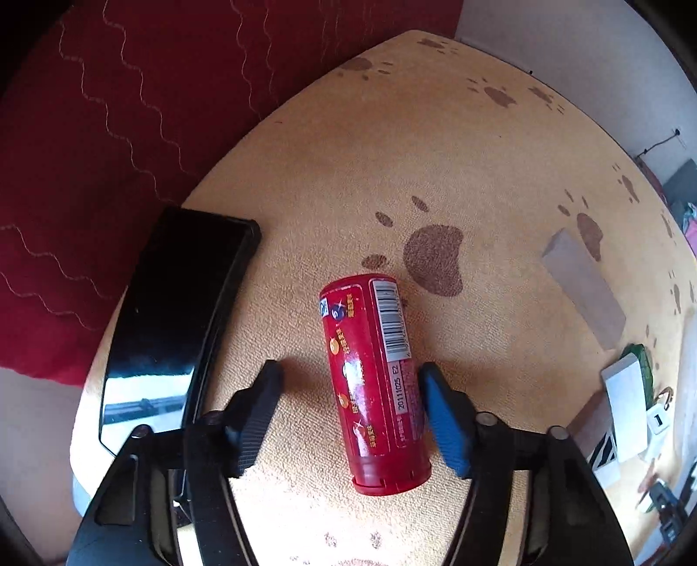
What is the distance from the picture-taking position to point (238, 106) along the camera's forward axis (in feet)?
0.484

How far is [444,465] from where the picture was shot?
110mm

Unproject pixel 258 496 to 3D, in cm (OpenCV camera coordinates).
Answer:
(-4.6, 10.2, 10.3)

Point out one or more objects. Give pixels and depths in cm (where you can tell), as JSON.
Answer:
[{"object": "grey block", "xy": [584, 287]}, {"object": "red tube", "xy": [374, 379], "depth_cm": 9.6}, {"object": "yellow paw-print cloth", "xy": [435, 152], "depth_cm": 16.3}, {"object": "glossy black box", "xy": [174, 314], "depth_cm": 12.0}]

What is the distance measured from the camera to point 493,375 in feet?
0.404

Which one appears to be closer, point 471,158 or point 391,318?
point 391,318

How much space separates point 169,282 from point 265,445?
10.0 cm

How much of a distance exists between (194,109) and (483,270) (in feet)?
0.671

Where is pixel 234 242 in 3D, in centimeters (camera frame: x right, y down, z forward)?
(-6.1, -2.8, 13.2)

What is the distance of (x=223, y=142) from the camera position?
0.155 m

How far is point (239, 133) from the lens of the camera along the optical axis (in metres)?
0.162

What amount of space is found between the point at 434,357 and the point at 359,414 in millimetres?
51

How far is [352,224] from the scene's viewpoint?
0.144 m

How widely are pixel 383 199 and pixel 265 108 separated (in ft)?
0.420

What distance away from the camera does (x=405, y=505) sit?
4.09 inches

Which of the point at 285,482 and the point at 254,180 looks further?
the point at 254,180

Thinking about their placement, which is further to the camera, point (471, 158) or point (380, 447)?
point (471, 158)

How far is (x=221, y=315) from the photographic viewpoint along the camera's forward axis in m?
0.124
